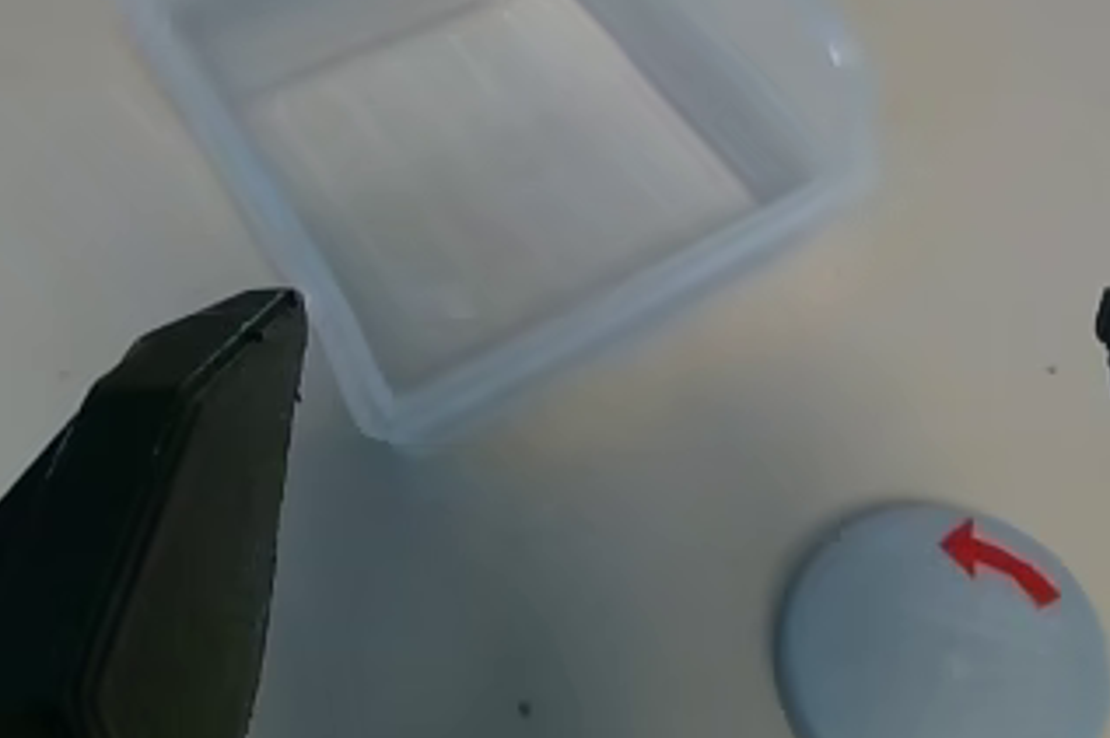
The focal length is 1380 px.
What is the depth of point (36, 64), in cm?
30.1
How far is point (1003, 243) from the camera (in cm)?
27.5
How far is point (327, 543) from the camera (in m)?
0.235
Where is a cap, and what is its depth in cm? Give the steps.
Pixel: (947, 673)
Edges: (774, 612), (1103, 721)
Size in the image = sqrt((1103 - 774)^2 + (721 - 612)^2) = 347 px
True size: about 5.4 cm
Distance from the camera = focal length * true size / size in the image = 1380 * 5.4 / 347 = 21.5 cm
